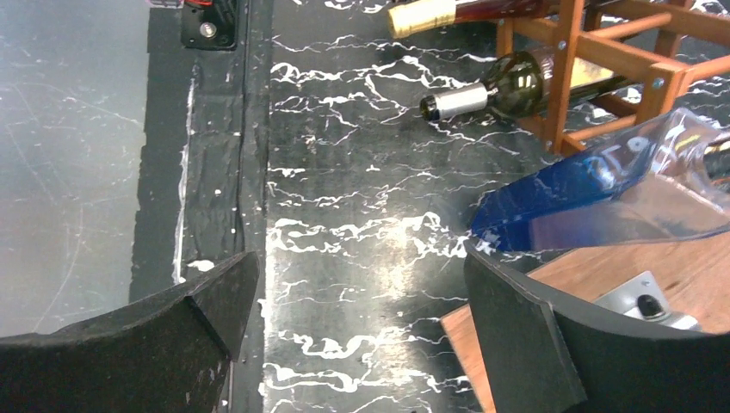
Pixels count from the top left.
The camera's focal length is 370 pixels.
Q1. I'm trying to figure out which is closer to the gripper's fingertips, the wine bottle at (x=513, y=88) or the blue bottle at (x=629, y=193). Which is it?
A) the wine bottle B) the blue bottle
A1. B)

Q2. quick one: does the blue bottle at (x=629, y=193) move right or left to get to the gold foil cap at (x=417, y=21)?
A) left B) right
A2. A)

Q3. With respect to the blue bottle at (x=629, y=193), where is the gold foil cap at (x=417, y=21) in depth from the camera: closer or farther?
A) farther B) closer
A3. A)

